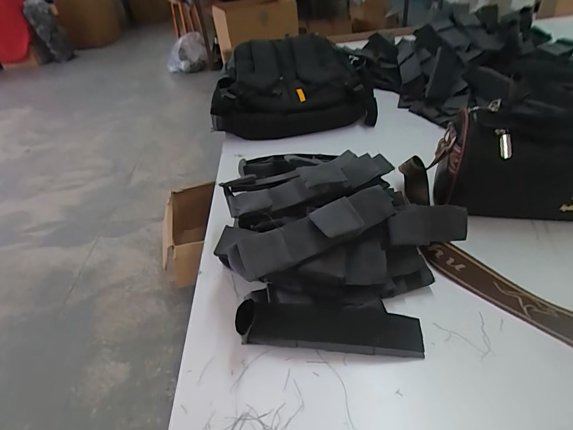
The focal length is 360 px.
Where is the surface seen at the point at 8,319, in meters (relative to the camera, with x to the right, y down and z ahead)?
(-1.272, 0.476, 1.648)

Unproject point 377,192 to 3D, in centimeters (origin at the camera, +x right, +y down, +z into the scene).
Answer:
(11.1, -2.8, 43.8)

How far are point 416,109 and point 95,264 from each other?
1731 mm

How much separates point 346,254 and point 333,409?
6.35 inches

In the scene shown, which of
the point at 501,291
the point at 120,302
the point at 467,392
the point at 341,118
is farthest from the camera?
the point at 120,302

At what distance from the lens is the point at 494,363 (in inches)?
14.21

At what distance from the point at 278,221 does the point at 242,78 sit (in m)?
0.55

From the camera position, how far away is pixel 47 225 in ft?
7.55

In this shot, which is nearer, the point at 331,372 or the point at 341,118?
the point at 331,372

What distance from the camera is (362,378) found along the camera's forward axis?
0.36 metres

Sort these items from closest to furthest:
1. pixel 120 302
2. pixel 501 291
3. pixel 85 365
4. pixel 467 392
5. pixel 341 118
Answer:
pixel 467 392 → pixel 501 291 → pixel 341 118 → pixel 85 365 → pixel 120 302

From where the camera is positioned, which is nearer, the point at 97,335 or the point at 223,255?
the point at 223,255

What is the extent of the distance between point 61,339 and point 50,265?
512 mm

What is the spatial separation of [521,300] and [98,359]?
55.19 inches

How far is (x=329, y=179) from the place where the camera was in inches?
17.12

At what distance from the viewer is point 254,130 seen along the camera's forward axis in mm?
792

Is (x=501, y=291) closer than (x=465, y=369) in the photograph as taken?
No

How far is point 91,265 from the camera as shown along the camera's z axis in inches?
72.91

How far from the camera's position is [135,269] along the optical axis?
174.0cm

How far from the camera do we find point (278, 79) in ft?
2.71

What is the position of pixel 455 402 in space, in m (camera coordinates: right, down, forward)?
(0.158, 0.175, 0.337)

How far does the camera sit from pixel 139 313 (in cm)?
149.8

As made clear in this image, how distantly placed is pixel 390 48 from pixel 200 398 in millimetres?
1008
